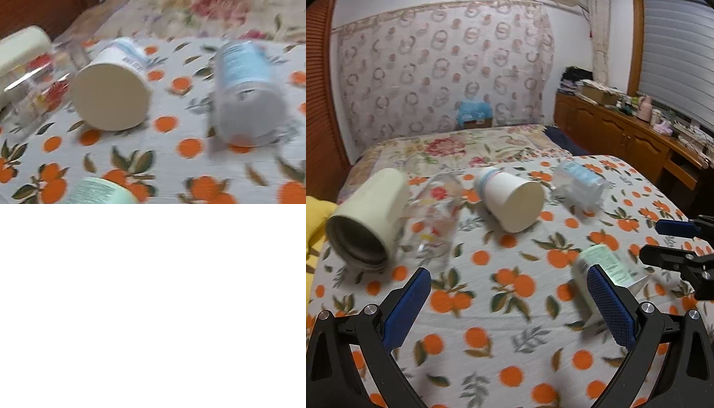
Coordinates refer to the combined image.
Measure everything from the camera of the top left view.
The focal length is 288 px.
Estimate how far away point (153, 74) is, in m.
0.321
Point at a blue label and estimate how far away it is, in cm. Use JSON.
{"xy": [245, 63], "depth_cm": 21.2}
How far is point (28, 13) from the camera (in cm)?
99.4
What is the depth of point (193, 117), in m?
0.261
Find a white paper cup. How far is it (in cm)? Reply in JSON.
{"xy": [113, 92], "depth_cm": 23.8}
